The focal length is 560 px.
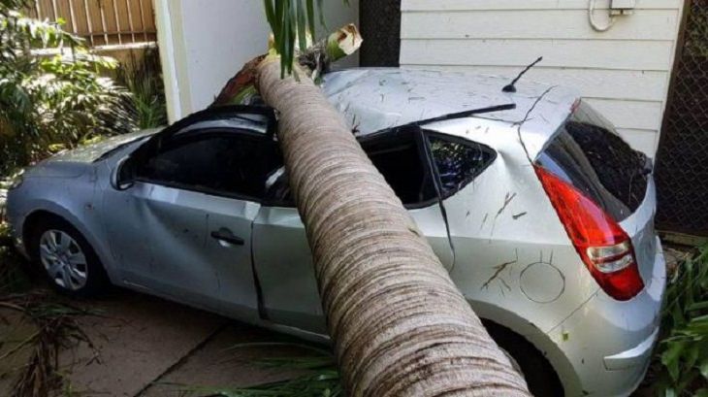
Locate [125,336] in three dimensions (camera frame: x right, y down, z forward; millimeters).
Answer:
(-1477, 890, 3598)

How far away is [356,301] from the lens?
112 cm

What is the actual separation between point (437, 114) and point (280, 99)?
0.77 meters

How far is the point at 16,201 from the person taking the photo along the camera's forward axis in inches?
155

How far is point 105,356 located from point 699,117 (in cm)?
454

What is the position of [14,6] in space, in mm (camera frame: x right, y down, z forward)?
(-3227, -1823, 5281)

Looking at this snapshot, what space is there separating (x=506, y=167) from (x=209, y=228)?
63.4 inches

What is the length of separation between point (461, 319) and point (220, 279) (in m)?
2.29

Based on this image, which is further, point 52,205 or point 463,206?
point 52,205

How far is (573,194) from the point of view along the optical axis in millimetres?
2293

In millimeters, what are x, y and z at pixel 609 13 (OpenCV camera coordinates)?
(1932, -1401, 4207)

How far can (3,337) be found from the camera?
3607mm

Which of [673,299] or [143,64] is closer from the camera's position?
[673,299]

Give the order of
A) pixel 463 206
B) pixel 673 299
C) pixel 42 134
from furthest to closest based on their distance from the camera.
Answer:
1. pixel 42 134
2. pixel 673 299
3. pixel 463 206

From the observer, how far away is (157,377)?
319 centimetres

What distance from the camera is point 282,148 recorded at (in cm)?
220

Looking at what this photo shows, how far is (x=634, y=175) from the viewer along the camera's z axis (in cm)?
274

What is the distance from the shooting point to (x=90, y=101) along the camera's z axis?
729 cm

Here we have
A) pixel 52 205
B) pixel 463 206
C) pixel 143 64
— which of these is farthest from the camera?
pixel 143 64

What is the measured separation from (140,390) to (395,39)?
15.3ft

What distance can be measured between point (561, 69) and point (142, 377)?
12.4 ft

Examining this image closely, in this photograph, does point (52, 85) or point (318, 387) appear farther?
point (52, 85)

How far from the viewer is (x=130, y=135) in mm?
4715
